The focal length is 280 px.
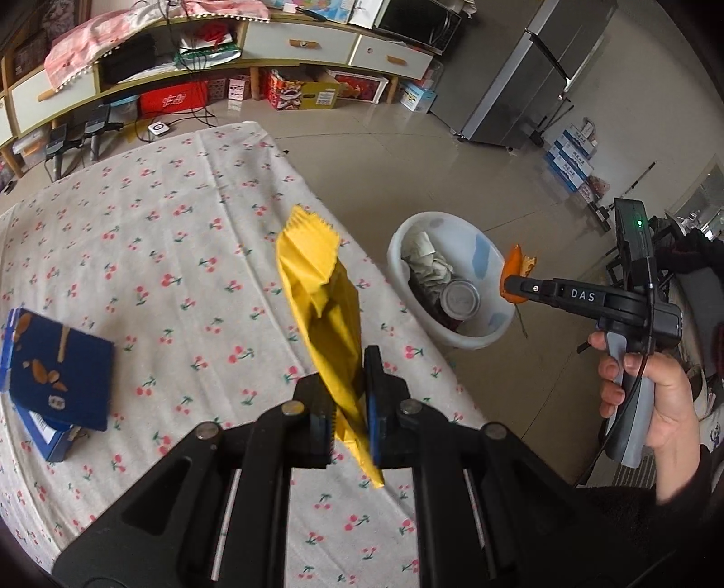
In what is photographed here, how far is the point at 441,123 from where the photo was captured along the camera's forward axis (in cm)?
142.6

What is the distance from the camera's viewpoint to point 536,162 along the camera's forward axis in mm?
1940

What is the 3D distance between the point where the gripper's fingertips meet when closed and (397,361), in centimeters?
11.0

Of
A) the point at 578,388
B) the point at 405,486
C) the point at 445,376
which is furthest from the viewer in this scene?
the point at 578,388

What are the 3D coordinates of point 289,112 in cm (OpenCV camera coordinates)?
(-24.5, -69.6, 95.7)

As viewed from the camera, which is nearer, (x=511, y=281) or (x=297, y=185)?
(x=511, y=281)

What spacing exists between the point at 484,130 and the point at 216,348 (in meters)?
1.678

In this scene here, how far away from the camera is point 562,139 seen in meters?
2.079

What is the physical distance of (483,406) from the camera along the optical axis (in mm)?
584

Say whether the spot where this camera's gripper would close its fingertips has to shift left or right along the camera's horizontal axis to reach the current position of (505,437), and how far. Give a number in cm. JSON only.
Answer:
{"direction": "right", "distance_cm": 4.3}

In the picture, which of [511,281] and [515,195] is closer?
[511,281]

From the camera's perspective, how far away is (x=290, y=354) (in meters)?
0.199

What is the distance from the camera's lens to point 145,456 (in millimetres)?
125

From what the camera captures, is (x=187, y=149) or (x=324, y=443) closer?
(x=324, y=443)

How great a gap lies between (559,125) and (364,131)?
2977mm

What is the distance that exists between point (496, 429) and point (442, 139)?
60.21 inches

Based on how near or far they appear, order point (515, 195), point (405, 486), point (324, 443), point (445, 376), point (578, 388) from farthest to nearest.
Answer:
point (515, 195), point (578, 388), point (445, 376), point (405, 486), point (324, 443)

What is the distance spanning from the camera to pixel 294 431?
72 millimetres

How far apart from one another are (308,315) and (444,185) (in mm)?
1088

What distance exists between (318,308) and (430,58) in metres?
1.585

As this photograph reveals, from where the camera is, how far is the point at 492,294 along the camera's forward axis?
0.371 metres

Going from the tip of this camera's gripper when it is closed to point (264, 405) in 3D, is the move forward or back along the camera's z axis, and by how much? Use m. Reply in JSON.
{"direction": "forward", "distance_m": 0.044}

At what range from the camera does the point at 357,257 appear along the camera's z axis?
273mm

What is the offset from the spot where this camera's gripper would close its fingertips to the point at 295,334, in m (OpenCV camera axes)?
(-0.041, 0.003, 0.077)

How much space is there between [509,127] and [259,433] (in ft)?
6.521

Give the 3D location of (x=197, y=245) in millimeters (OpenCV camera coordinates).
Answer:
(-134, -34, 217)

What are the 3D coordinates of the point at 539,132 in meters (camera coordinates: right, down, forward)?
(2.321, -1.860, 2.446)
